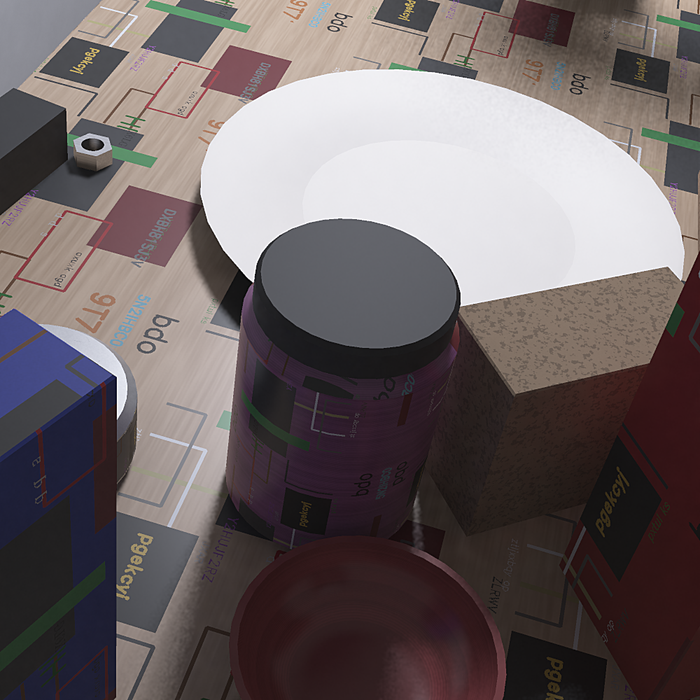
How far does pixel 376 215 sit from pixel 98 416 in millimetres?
353

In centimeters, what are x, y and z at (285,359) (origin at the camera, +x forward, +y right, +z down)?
(40.5, -2.2, 0.3)

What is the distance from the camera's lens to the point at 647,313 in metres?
0.474

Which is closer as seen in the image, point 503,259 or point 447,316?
point 447,316

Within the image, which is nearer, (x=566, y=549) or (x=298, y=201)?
(x=566, y=549)

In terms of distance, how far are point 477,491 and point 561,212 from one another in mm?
245

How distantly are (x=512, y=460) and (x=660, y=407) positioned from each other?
0.253 ft

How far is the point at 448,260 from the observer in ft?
2.017

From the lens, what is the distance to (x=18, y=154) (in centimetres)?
59.0

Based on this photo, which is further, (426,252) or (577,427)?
(577,427)

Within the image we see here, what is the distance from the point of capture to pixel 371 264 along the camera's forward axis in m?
0.424

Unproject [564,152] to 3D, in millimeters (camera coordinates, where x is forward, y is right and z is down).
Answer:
(692, 128, -118)

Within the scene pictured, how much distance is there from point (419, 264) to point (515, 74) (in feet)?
1.281

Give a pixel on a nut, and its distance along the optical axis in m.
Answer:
(92, 152), 0.629 m

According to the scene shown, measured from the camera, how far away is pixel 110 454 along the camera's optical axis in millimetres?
319

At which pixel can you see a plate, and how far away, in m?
[439,180], 0.668 m

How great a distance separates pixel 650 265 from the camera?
0.618m

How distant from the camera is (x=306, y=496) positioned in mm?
440

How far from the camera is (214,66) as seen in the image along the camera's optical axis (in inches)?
28.77
